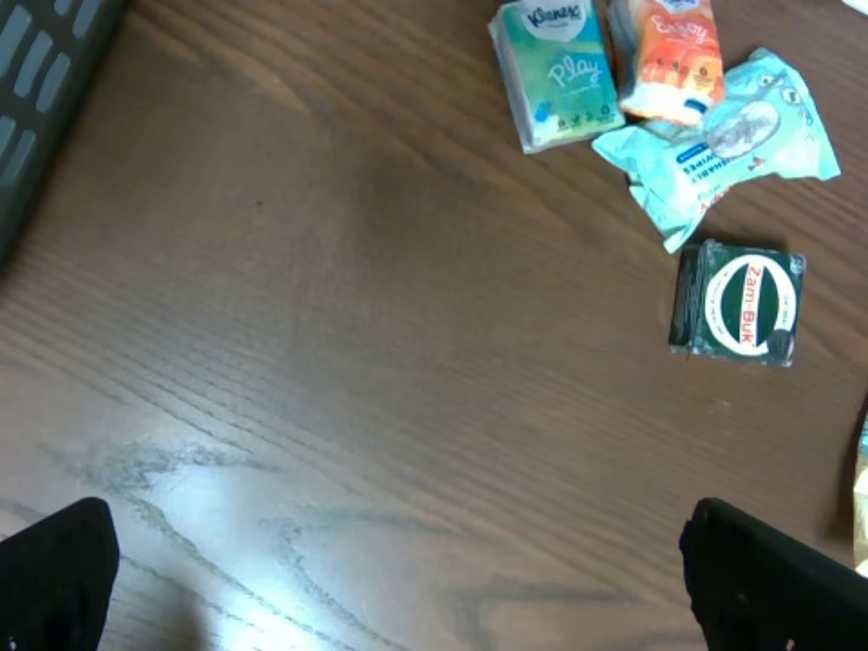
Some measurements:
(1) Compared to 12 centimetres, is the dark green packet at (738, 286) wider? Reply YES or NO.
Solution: NO
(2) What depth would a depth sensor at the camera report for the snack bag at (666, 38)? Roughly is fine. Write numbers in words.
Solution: twenty-nine centimetres
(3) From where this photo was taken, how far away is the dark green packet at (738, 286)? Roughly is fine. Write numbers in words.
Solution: thirty-two centimetres
